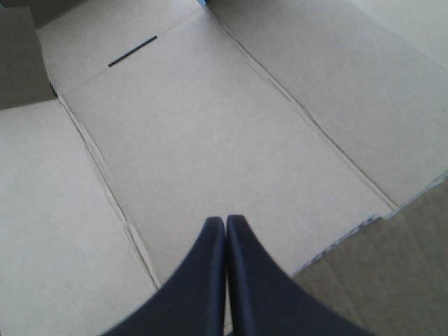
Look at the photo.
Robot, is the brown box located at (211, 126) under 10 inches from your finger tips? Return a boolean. true
